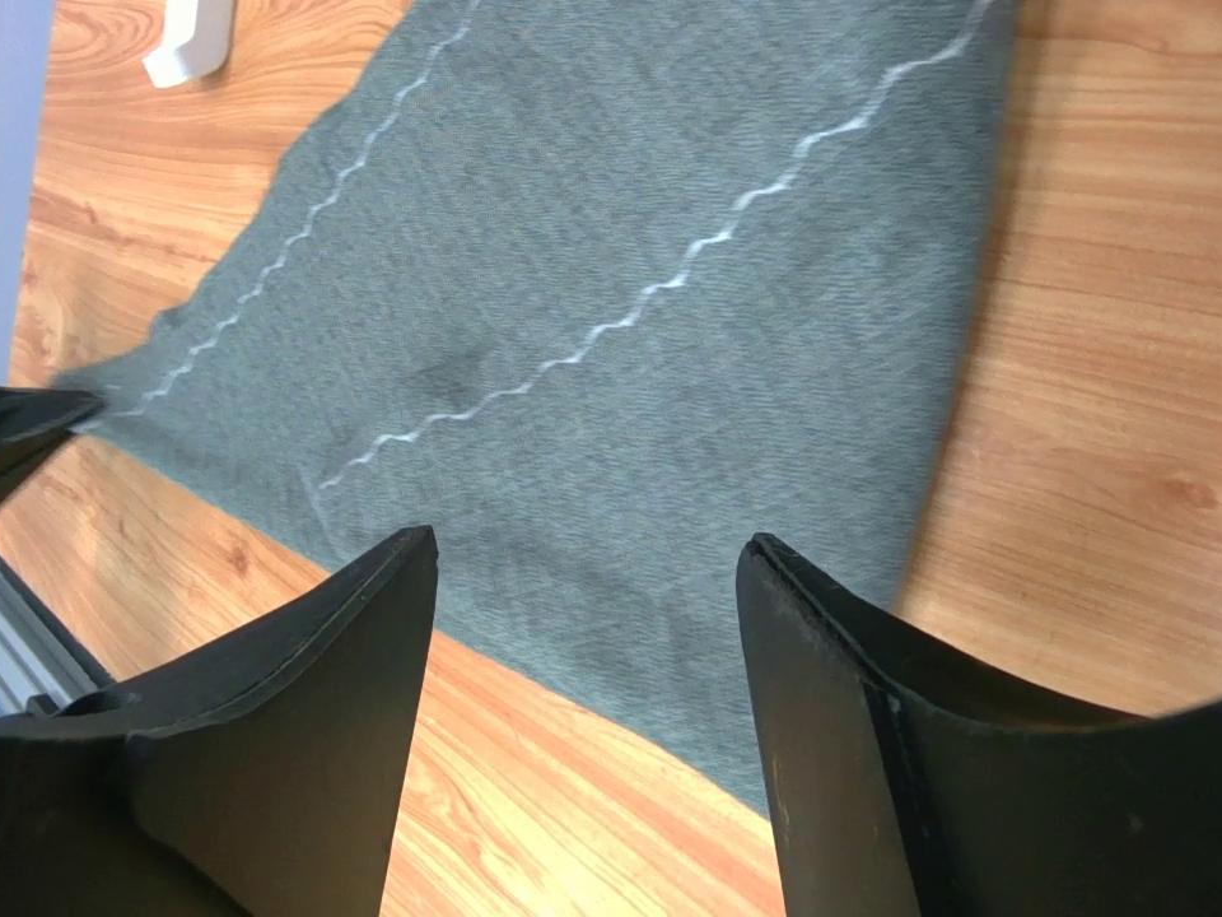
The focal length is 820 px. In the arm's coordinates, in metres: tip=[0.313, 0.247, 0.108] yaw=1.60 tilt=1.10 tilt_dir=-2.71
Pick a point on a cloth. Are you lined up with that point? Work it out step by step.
Cloth: at (570, 329)
Where the gripper would land if lowered vertically: (794, 540)
Gap right in the picture ~ -0.073 m
Gap up in the picture ~ 0.068 m
Picture right, in the arm's axes = (cos(yaw), sin(yaw)) = (cos(1.60), sin(1.60)) = (-0.029, 1.000)
Picture up, in the arm's axes = (-sin(yaw), cos(yaw)) = (-1.000, -0.029)
Move = gap right * picture right + gap up * picture up = -0.073 * (-0.029, 1.000) + 0.068 * (-1.000, -0.029) = (-0.066, -0.075) m
Goal = tip + move = (0.313, 0.247) + (-0.066, -0.075) = (0.247, 0.172) m
Length of the move = sqrt((-0.066)**2 + (-0.075)**2) = 0.100 m
Lined up (within 0.02 m)? 0.100 >= 0.02, so no
